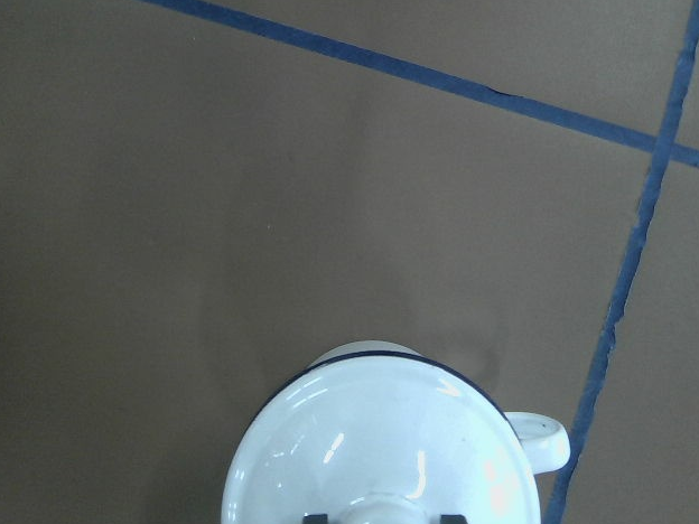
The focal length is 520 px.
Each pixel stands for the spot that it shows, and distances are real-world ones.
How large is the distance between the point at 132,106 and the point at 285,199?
0.330 ft

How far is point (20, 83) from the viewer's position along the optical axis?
29.4cm

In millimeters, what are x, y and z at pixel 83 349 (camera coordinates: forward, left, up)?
(287, 147, -49)

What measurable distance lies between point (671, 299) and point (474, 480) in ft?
0.625

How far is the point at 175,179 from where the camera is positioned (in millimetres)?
290

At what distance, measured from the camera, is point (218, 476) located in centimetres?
28.3

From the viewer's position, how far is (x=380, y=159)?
289 mm

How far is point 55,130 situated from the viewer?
292 millimetres

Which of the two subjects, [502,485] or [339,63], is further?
[339,63]

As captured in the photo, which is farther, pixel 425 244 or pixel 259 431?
pixel 425 244

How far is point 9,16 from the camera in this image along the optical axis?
295 mm

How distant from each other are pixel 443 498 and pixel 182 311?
0.183 metres

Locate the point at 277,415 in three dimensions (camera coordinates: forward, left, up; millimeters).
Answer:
(168, 23, -50)

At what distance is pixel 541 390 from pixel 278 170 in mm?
188

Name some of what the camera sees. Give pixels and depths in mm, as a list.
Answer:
- white lid (371,442): 161 mm

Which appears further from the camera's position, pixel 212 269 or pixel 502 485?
pixel 212 269

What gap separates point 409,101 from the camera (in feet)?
0.953

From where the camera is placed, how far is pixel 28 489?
284 mm
